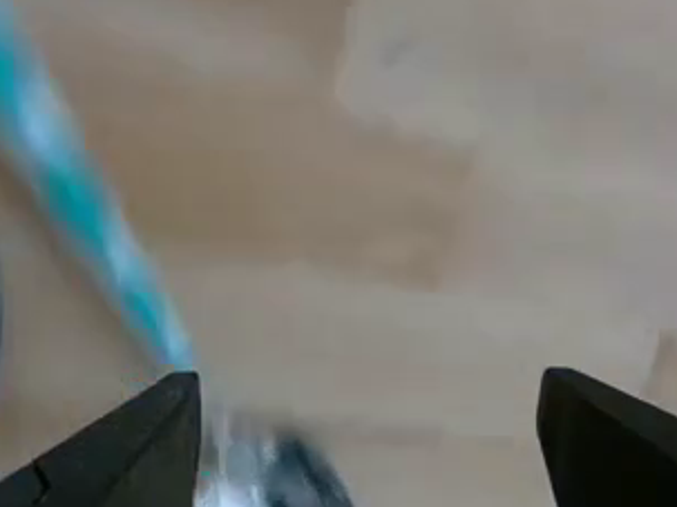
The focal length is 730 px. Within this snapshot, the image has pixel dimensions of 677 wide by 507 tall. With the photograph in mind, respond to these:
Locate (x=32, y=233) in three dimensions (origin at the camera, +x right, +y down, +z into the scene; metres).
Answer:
(-0.073, -0.005, 0.170)

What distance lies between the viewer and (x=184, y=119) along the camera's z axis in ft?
0.590

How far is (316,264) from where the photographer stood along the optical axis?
0.200 metres

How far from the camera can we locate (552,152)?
22.5cm

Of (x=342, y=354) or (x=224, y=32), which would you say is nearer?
(x=224, y=32)

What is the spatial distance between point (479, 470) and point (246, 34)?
152 mm

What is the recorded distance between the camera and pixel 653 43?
0.233 m

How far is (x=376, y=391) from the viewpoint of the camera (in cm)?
21.4

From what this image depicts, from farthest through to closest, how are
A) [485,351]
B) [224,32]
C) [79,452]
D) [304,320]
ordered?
[485,351] → [304,320] → [224,32] → [79,452]

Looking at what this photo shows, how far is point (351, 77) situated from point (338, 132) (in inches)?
0.60

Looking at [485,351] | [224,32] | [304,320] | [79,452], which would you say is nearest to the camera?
[79,452]

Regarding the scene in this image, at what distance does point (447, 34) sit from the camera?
8.05 inches

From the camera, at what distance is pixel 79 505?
0.210 feet

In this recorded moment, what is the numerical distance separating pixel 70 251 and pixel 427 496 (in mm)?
133

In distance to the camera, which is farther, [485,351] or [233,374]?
[485,351]

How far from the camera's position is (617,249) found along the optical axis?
24.1cm

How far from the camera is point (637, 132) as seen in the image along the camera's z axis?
0.237 m

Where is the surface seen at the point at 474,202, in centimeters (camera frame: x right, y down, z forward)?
(4.0, -1.5, 21.7)

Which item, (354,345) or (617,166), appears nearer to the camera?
(354,345)

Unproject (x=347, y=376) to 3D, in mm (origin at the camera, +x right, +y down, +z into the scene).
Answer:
(2, 36, 209)

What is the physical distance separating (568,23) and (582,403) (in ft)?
0.520

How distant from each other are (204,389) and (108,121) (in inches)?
2.92

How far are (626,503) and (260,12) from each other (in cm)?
14.4
